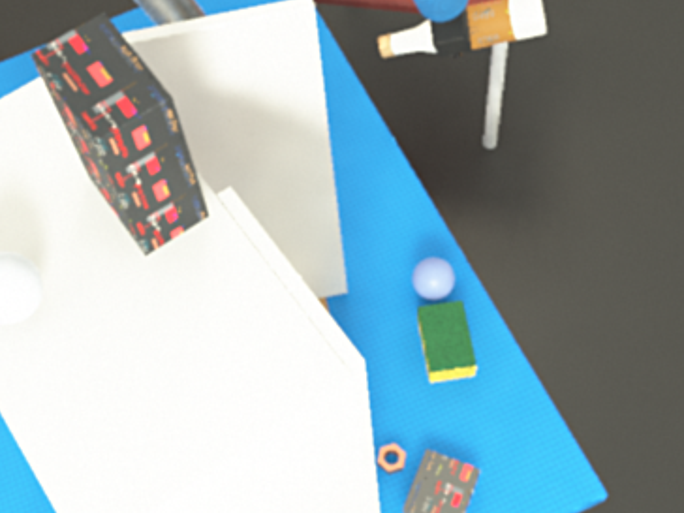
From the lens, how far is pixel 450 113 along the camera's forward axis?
2.557 meters

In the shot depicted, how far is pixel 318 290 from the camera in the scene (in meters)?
1.526

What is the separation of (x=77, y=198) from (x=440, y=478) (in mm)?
652

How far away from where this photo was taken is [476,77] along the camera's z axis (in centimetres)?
260.1

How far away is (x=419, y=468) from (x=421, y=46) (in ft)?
1.960

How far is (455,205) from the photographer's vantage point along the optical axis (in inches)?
96.06

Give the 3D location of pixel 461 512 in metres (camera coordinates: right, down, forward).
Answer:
(0.145, 0.312, 1.370)

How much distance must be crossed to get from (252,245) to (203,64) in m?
0.243

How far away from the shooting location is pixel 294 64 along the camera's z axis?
1098 mm

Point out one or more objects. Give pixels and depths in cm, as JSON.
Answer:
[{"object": "box", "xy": [440, 493], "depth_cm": 138.2}, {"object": "sponge", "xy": [446, 341], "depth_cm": 146.7}, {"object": "bottle", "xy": [481, 25], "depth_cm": 155.2}]

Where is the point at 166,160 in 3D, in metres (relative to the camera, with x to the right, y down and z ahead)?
(-0.132, -0.072, 0.833)

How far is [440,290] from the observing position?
1.501 metres

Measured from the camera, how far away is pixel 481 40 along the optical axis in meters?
1.564

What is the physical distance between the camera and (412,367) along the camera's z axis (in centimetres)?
149.4
